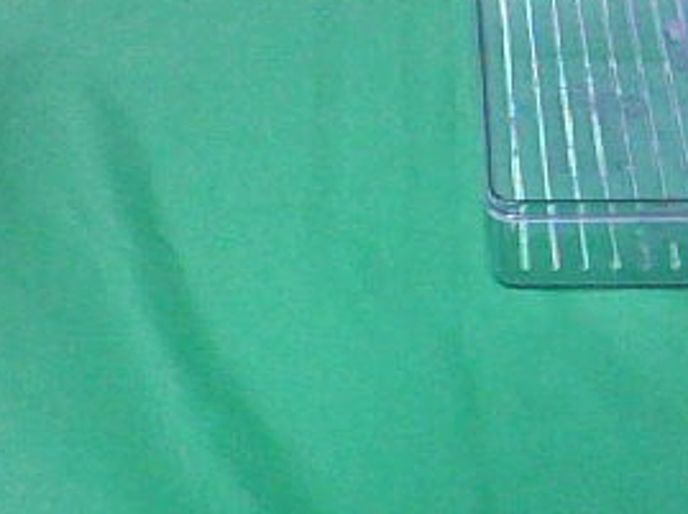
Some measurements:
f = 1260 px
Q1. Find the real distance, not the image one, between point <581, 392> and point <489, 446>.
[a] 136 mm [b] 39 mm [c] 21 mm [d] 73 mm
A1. b

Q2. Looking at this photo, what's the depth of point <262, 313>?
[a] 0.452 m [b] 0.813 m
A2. a

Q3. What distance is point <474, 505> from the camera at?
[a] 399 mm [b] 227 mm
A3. a

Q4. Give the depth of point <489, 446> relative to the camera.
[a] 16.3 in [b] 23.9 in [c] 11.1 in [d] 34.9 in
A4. a

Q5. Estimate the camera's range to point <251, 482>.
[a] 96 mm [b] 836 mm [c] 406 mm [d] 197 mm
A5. c

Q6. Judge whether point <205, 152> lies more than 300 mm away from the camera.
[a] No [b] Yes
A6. b

